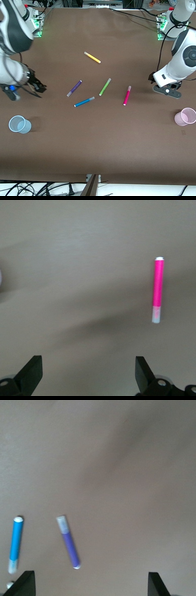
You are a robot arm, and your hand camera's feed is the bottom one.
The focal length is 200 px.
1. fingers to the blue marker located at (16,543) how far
Around 0.29 meters, I'd say.
